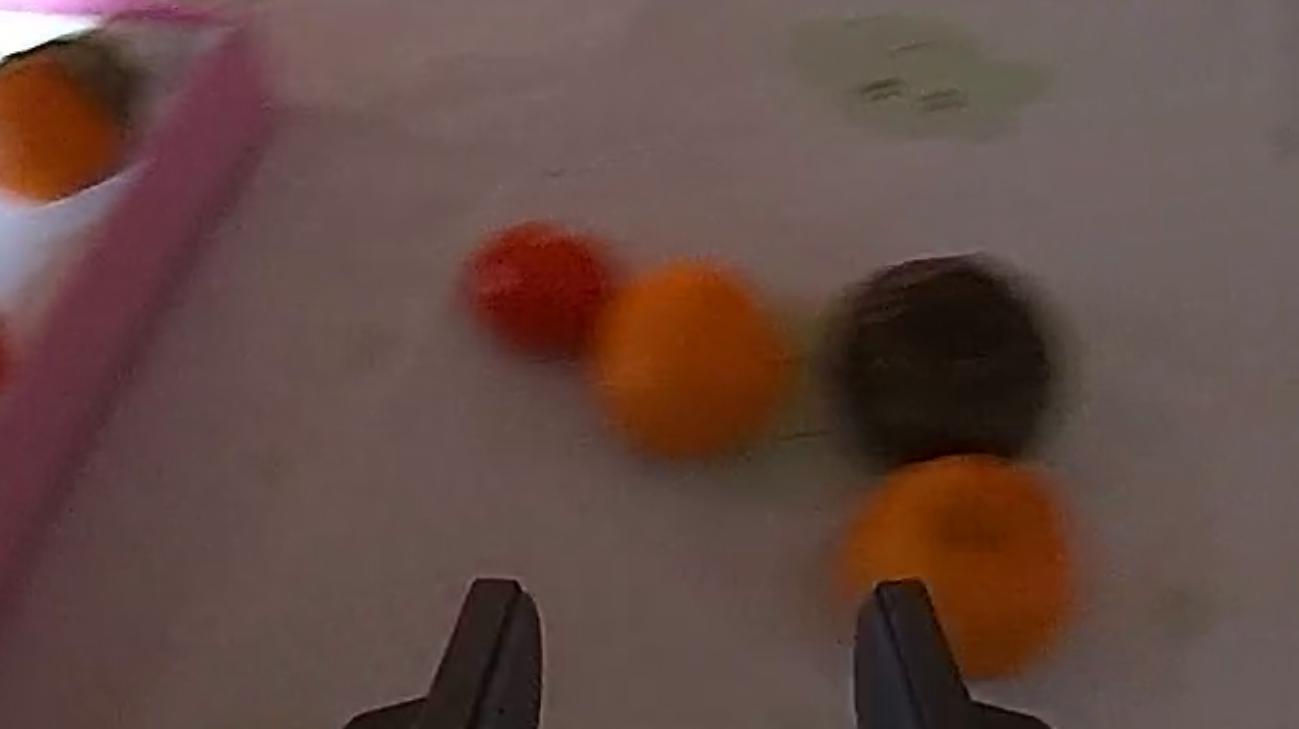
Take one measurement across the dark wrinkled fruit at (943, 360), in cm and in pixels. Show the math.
Physical size ~ 4.4 cm
Opposite edges: (825, 368), (1052, 353)
Apparent size = sqrt((1052 - 825)**2 + (368 - 353)**2) = 227 px
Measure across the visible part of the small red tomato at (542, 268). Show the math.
Physical size ~ 2.6 cm
Opposite edges: (509, 344), (561, 227)
Apparent size = sqrt((561 - 509)**2 + (344 - 227)**2) = 128 px
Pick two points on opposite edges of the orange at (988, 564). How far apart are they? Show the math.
Physical size ~ 3.9 cm
Opposite edges: (872, 494), (1068, 613)
Apparent size = sqrt((1068 - 872)**2 + (613 - 494)**2) = 229 px
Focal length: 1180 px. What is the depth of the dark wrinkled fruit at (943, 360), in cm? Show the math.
Distance = focal length * physical size / apparent size = 1180 * 4.4 / 227 = 22.9 cm
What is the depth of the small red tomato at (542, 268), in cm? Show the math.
Distance = focal length * physical size / apparent size = 1180 * 2.6 / 128 = 24.0 cm
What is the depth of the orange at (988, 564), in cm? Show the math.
Distance = focal length * physical size / apparent size = 1180 * 3.9 / 229 = 20.1 cm
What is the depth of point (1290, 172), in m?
0.27
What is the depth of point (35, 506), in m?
0.22
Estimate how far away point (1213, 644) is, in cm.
20.1
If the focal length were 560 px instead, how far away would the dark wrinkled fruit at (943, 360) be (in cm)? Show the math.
Distance = focal length * physical size / apparent size = 560 * 4.4 / 227 = 10.9 cm
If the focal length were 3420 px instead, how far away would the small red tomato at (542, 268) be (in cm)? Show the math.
Distance = focal length * physical size / apparent size = 3420 * 2.6 / 128 = 69.5 cm
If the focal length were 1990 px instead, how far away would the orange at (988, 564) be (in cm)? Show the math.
Distance = focal length * physical size / apparent size = 1990 * 3.9 / 229 = 33.9 cm
